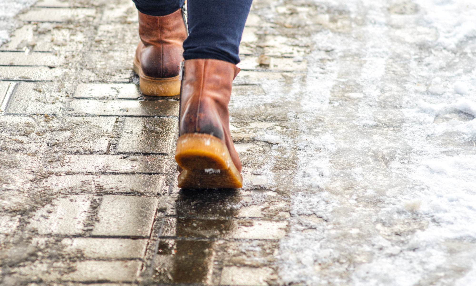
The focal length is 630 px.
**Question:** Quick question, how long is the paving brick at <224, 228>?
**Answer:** Roughly 20.0 cm

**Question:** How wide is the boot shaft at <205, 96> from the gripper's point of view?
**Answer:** Roughly 8.1 cm

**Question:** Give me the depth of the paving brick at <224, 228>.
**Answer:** Roughly 102.8 cm

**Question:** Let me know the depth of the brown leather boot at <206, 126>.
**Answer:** Roughly 100.8 cm

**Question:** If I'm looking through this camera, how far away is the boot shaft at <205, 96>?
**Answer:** Roughly 103.0 cm

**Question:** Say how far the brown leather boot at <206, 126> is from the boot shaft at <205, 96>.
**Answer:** Roughly 5.3 cm

